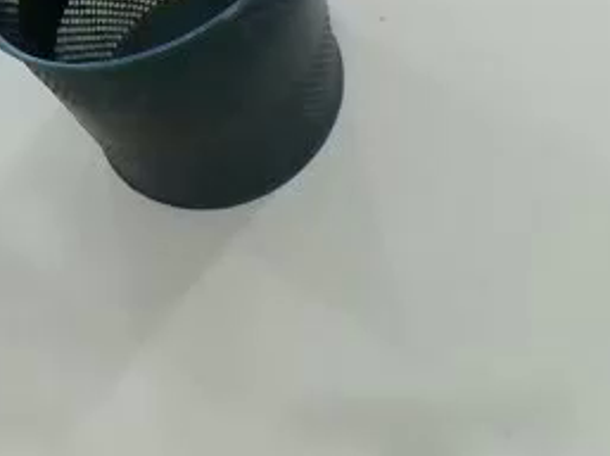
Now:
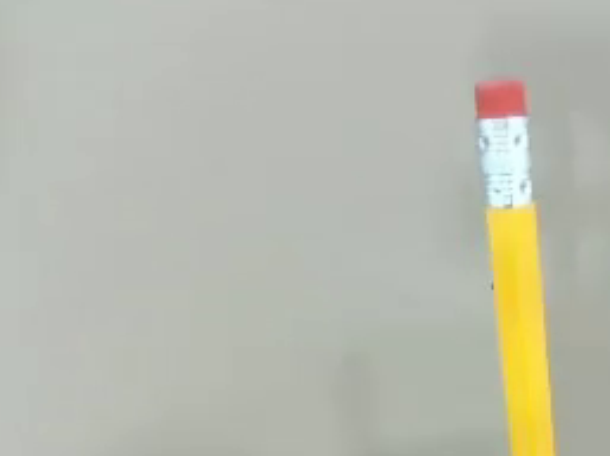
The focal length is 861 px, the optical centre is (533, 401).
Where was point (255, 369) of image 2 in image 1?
out of view
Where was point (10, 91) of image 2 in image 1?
out of view
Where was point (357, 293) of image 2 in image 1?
out of view
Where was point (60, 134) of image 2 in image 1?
out of view
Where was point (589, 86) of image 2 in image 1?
out of view
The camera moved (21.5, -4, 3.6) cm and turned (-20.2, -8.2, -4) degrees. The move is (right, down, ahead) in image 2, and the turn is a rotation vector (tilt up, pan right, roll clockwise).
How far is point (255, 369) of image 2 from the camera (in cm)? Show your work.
Match in image 1: out of view, so can't triangulate
Estimated depth: about 20.6 cm
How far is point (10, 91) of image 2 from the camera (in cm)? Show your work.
Match in image 1: out of view, so can't triangulate
Estimated depth: about 18.5 cm
